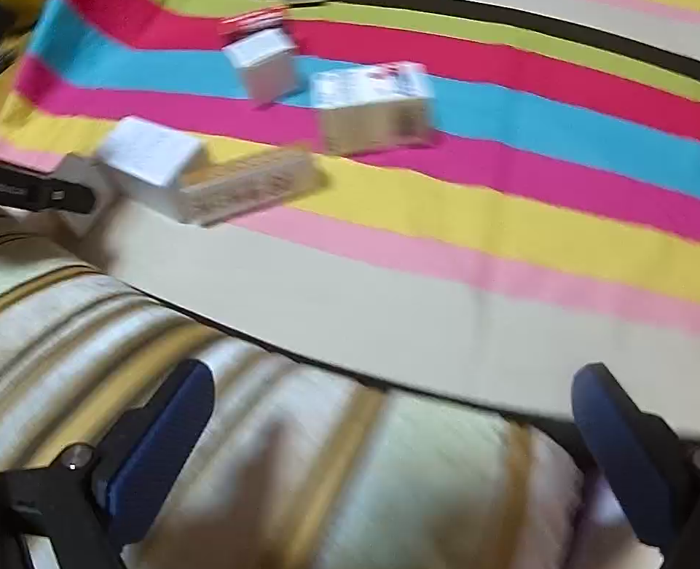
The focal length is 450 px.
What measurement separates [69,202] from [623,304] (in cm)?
32.8

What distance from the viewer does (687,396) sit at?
182 mm

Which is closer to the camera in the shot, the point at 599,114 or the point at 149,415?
the point at 149,415

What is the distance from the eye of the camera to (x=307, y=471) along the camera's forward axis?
0.139m

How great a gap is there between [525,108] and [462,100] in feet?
0.156

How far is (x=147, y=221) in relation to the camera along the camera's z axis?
27.2cm

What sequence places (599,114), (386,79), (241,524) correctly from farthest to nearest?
1. (599,114)
2. (386,79)
3. (241,524)

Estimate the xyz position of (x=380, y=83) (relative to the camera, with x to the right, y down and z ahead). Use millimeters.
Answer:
(17, -121, 251)

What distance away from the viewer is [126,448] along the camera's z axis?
7.9 centimetres

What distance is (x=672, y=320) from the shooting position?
20.2cm

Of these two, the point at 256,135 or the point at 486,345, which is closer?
the point at 486,345

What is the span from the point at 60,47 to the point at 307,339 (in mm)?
400

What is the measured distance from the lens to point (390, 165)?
271mm

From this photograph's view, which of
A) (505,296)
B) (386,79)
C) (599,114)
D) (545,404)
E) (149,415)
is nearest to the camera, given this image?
(149,415)

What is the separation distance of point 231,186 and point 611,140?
0.844ft

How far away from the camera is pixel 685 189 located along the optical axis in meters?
0.242

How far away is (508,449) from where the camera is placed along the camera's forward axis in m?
0.164

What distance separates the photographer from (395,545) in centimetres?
12.3

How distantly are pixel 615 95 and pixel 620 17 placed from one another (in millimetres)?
154

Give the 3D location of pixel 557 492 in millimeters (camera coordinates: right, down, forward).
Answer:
(84, 91, 161)

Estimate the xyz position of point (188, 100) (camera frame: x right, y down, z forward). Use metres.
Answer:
(-0.136, -0.146, 0.329)

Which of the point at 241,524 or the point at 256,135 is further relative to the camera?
the point at 256,135

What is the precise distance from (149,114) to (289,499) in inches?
12.63
